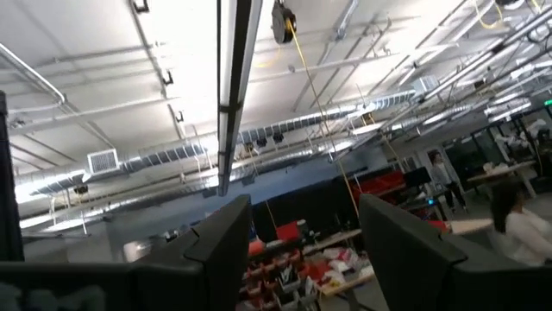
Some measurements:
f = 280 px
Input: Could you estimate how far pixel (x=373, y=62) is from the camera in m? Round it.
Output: approximately 4.0 m
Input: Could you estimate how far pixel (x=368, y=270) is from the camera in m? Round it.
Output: approximately 2.2 m
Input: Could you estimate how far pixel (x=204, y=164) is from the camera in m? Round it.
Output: approximately 4.9 m
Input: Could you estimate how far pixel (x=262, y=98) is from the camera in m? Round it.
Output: approximately 3.9 m
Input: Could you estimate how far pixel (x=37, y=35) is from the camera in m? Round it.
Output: approximately 2.0 m
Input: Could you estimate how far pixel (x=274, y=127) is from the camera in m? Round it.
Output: approximately 4.5 m
